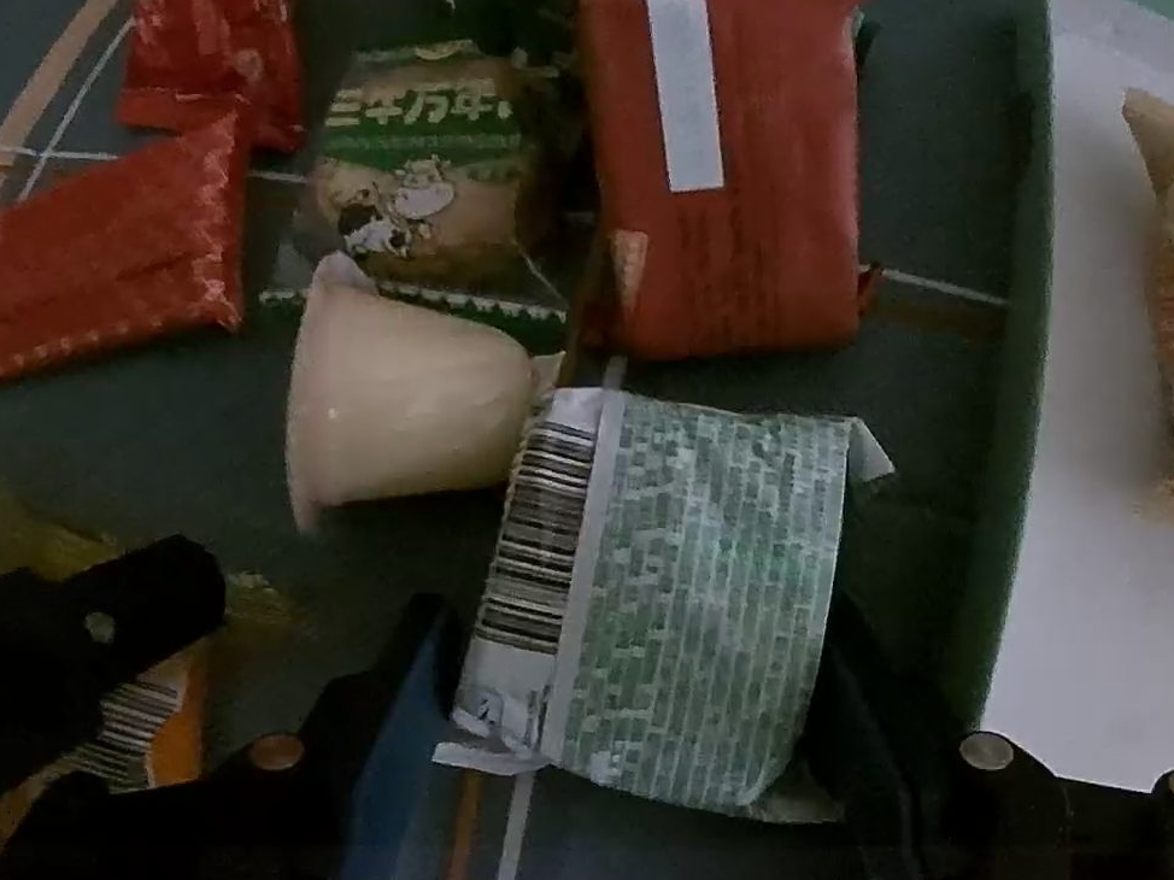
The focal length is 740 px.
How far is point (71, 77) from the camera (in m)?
0.184
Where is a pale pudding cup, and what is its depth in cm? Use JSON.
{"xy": [406, 409], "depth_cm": 10.8}
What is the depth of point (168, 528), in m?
0.136
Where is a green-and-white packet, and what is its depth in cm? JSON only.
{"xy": [684, 553], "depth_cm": 10.1}
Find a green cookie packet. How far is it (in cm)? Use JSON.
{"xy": [430, 168], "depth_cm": 13.1}
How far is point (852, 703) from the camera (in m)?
0.087
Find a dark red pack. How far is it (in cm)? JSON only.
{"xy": [732, 132], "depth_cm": 10.1}
